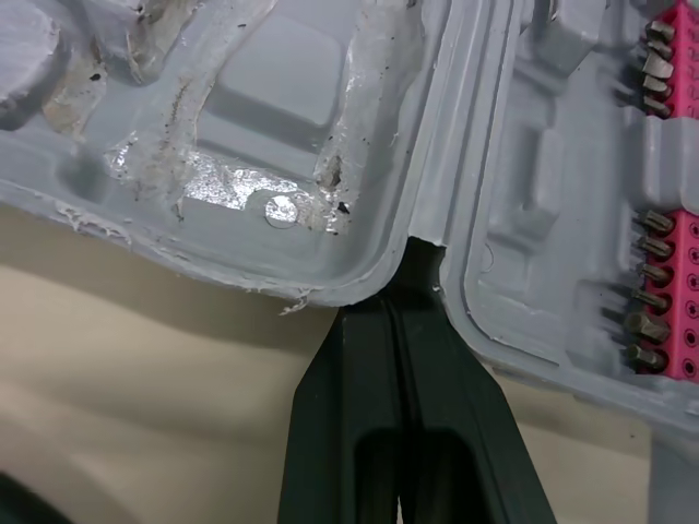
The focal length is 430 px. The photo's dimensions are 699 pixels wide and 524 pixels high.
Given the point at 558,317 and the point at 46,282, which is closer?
the point at 46,282

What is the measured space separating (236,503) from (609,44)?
0.531 feet

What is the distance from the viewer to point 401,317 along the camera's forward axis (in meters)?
0.077

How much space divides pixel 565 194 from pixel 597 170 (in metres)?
0.015

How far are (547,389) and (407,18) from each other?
98 millimetres

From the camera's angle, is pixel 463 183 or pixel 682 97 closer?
pixel 463 183

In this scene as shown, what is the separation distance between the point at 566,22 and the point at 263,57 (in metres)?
0.090

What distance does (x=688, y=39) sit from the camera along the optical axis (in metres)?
0.132

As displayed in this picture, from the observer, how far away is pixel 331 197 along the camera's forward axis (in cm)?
9.8

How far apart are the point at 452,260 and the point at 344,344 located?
0.030m

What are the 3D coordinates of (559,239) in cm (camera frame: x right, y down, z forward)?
(5.5, -0.7, 10.9)

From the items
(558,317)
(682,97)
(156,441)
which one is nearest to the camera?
(156,441)

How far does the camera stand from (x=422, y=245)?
8.6cm

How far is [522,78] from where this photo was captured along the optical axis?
0.384 ft

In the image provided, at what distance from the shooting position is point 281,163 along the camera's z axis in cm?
9.8

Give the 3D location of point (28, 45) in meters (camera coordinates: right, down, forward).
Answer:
(-0.063, -0.044, 0.083)

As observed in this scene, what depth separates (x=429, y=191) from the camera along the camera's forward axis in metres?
0.090

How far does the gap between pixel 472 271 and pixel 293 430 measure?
0.155 ft

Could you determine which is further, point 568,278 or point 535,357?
point 568,278

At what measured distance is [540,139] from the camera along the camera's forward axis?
0.113 meters

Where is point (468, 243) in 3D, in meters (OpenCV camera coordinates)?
(0.025, -0.005, 0.087)

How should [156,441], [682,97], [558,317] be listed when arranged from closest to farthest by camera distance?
1. [156,441]
2. [558,317]
3. [682,97]

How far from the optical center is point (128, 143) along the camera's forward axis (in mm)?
88
